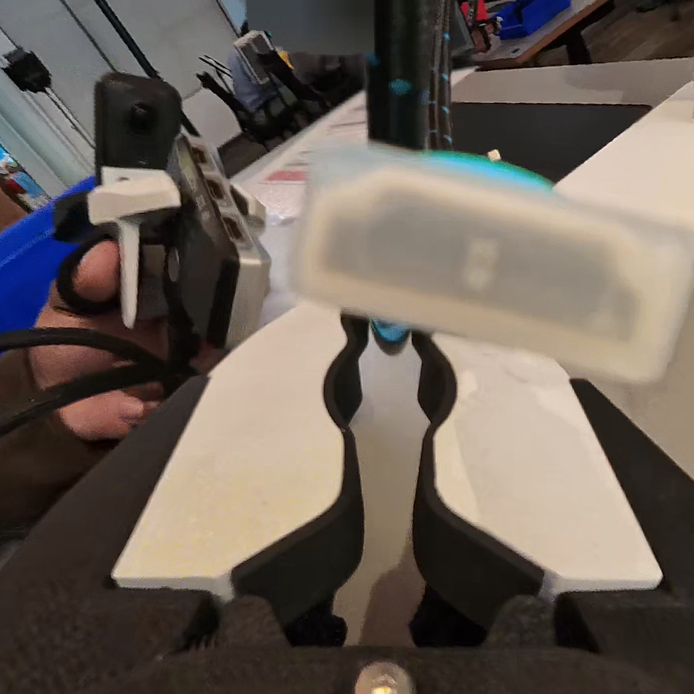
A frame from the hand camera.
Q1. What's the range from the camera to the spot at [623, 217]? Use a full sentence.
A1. From where the picture was taken, the spot at [623, 217] is about 2.4 inches away.

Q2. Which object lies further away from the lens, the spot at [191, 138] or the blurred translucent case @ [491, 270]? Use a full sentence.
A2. Seen from the camera, of the spot at [191, 138] and the blurred translucent case @ [491, 270] the further one is the spot at [191, 138].

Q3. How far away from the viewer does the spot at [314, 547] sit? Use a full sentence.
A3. The estimated depth of the spot at [314, 547] from the camera is 2.8 inches.

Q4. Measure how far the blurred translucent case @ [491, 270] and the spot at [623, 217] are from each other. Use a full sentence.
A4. The distance separating the blurred translucent case @ [491, 270] and the spot at [623, 217] is roughly 0.7 inches.

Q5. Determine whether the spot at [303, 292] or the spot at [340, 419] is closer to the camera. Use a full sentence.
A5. Checking the spot at [303, 292] against the spot at [340, 419], the one with less depth is the spot at [303, 292].

